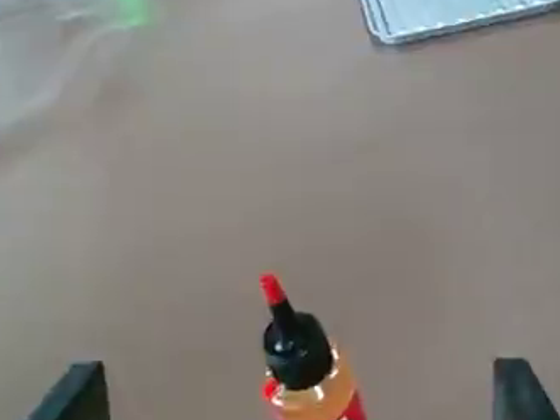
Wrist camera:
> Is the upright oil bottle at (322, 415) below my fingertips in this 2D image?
yes
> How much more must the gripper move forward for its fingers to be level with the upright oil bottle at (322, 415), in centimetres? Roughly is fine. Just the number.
7
